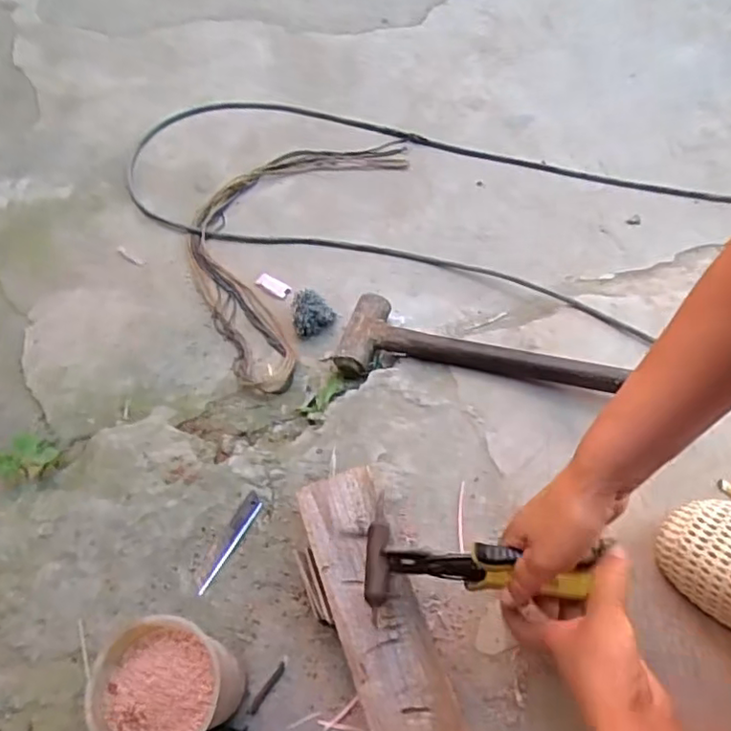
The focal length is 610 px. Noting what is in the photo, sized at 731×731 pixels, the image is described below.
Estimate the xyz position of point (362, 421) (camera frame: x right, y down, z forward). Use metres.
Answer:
(-0.003, 0.058, 0.634)

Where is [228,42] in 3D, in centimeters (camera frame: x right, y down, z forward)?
(-22.0, -51.8, 97.8)

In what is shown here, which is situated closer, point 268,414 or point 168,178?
point 268,414

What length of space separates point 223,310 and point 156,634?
406mm

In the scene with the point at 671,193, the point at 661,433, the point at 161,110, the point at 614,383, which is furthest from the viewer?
the point at 161,110

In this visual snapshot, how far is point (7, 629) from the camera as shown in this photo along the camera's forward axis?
0.546 metres

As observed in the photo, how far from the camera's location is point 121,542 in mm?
581

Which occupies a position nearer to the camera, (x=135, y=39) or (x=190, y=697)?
(x=190, y=697)

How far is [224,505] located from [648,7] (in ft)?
3.378

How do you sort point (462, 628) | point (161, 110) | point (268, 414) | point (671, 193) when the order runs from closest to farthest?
1. point (462, 628)
2. point (268, 414)
3. point (671, 193)
4. point (161, 110)

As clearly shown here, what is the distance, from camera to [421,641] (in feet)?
1.593

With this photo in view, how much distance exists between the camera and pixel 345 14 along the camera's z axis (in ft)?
3.307

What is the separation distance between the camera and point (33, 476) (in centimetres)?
62.0

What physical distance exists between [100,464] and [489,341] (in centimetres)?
43.3

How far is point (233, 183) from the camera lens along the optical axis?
84.1cm

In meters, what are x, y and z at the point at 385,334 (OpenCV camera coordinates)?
(0.022, -0.035, 0.685)

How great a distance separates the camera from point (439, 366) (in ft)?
2.189

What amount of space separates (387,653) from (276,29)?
37.40 inches

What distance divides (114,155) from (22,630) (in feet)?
2.059

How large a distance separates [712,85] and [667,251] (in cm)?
34.5

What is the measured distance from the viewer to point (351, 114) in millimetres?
904

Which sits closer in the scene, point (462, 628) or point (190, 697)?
point (190, 697)

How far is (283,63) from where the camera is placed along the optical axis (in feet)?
3.190
